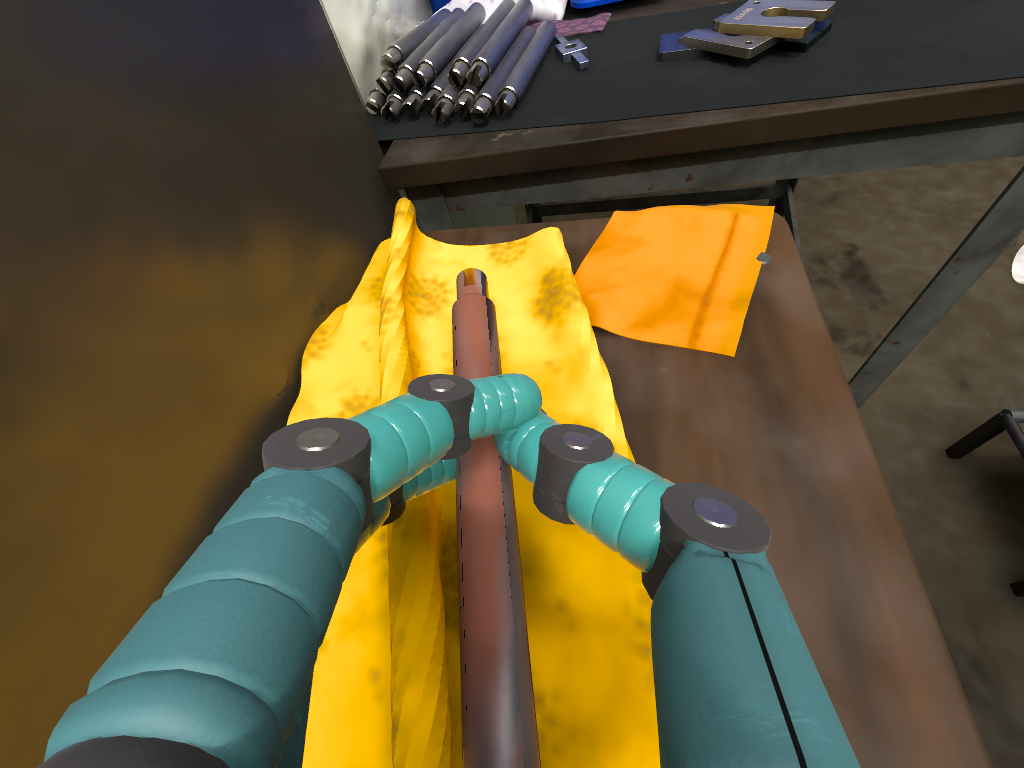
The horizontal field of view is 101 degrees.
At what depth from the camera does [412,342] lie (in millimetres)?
232

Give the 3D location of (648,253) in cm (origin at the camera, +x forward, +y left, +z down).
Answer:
(24.9, -8.1, -7.7)

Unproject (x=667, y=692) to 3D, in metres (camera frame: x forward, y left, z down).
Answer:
(0.057, -0.021, 0.041)

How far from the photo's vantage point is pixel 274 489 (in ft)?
0.199

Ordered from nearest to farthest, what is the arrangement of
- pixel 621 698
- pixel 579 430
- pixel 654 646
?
pixel 654 646 < pixel 579 430 < pixel 621 698

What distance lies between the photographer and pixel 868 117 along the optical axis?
0.815 feet

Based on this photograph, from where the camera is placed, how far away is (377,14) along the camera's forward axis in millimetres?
366

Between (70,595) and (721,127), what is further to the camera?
(721,127)

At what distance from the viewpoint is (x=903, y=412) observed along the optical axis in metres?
0.729

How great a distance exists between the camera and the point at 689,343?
0.678 feet

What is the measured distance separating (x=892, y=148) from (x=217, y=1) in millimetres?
387

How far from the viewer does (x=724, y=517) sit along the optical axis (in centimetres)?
8.0

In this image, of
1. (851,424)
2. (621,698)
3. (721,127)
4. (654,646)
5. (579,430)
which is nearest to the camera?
(654,646)

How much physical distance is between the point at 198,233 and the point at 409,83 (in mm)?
233

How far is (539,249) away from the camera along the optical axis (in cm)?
25.2

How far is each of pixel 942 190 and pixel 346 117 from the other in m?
1.397

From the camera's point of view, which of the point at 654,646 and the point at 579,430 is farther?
the point at 579,430

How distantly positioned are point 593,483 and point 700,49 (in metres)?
0.358

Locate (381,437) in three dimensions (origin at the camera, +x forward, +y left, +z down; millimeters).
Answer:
(80, 25, 10)

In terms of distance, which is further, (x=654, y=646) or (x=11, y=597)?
(x=11, y=597)

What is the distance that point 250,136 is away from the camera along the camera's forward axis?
0.689 ft

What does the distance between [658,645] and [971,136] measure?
14.93 inches
